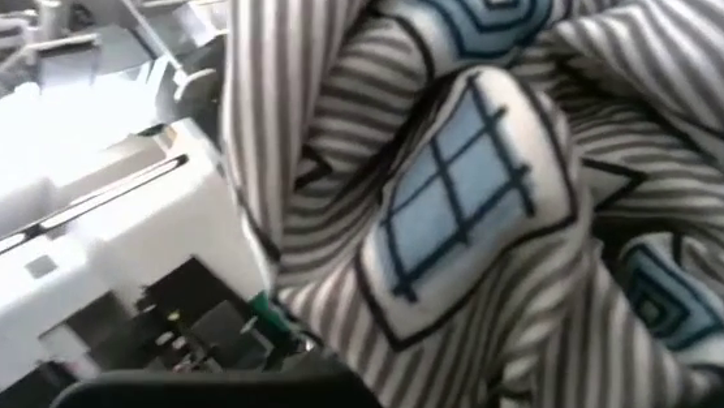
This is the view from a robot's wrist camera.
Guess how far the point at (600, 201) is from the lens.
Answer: The camera is 7.6 cm from the point at (600, 201).
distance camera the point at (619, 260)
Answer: It's about 7.6 cm away.
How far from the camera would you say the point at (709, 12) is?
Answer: 6.6 cm, roughly.
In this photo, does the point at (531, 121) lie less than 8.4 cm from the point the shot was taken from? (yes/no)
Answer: Yes
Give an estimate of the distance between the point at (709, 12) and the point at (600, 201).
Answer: Just about 3.4 cm.
